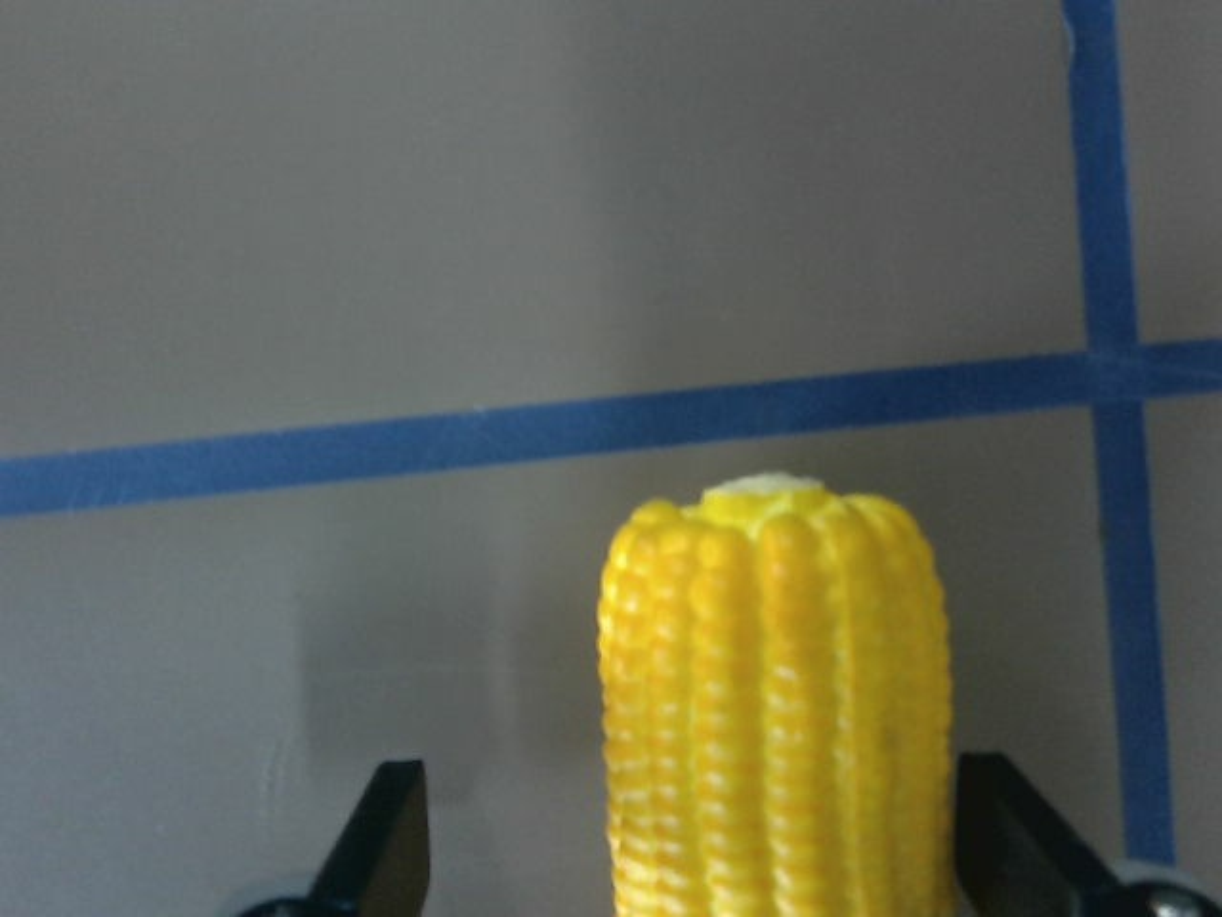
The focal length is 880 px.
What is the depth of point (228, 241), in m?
0.157
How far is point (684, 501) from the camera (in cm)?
16.5
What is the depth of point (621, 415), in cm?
16.3
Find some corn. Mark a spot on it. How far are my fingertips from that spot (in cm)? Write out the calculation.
Where the fingertips would meet: pixel (684, 778), depth ≈ 16.0 cm
Corn: pixel (774, 663), depth ≈ 12.2 cm
Ahead = object depth - fingertip depth = 12.2 - 16.0 = -3.8 cm
Right of the fingertips ≈ 0.9 cm
Down from the fingertips ≈ -3.0 cm
Total distance = sqrt(ahead^2 + right^2 + down^2) = sqrt((-3.8)^2 + 0.9^2 + (-3.0)^2) = 4.9 cm
